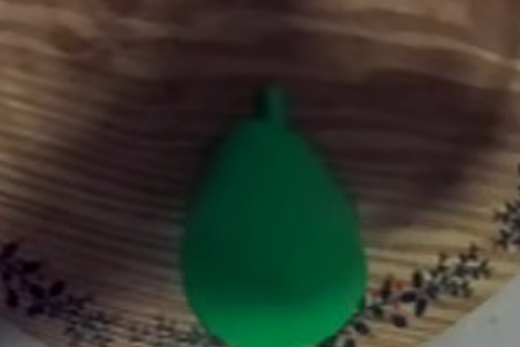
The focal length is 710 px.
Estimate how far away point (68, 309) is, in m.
0.253
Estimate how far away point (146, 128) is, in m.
0.245
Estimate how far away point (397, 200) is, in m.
0.269
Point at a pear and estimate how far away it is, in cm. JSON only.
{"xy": [271, 253], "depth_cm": 21.3}
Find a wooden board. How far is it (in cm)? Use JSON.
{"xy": [84, 95], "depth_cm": 23.6}
